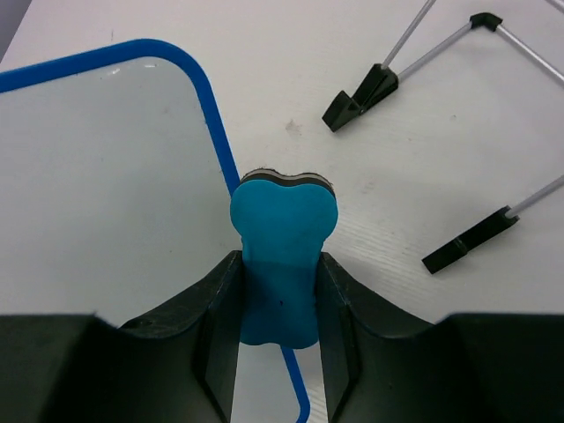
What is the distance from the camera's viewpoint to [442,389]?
0.04 meters

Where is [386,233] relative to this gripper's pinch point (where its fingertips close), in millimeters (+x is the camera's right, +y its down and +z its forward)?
(90, 0, 136)

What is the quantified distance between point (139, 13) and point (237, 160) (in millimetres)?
268

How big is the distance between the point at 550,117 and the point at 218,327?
308 millimetres

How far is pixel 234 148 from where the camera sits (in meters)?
0.35

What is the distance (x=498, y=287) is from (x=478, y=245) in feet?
0.11

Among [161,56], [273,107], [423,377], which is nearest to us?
[423,377]

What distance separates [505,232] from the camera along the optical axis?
0.852 ft

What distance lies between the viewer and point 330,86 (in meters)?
0.34

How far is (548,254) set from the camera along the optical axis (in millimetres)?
248

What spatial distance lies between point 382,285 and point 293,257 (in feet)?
0.57

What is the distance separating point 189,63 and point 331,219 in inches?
2.95

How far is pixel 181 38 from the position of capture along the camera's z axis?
411 mm

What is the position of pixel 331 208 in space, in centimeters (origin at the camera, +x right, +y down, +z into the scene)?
(1.8, -0.1, 12.2)

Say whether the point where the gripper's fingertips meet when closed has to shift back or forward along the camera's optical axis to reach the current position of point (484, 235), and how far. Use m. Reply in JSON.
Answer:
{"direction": "forward", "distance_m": 0.094}

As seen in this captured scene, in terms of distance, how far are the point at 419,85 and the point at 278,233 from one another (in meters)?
0.25

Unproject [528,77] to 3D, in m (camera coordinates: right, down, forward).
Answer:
(0.204, -0.109, 0.281)

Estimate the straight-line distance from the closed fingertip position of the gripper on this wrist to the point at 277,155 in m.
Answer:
0.20

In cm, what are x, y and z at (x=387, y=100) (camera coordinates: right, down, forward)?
(9.7, -9.9, 31.4)

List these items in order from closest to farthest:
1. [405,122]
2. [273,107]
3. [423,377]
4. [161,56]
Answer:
[423,377] → [161,56] → [405,122] → [273,107]

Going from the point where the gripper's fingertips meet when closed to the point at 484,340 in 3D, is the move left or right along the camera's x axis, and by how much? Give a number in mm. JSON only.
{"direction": "right", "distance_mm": 22}

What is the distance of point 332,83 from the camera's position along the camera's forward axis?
13.19 inches

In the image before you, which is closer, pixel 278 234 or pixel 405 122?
pixel 278 234

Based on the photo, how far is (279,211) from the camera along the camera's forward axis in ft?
0.40

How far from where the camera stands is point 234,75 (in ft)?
1.23

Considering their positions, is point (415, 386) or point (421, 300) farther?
point (421, 300)
